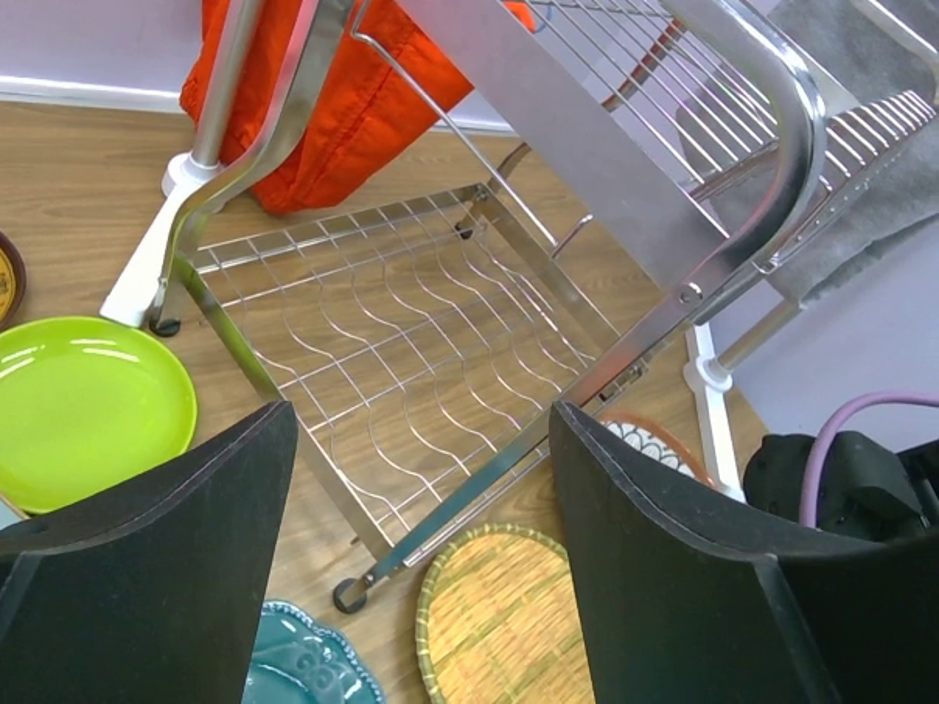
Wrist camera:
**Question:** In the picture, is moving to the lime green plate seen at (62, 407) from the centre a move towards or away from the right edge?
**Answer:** Away from

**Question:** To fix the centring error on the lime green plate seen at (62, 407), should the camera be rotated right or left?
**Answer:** Left

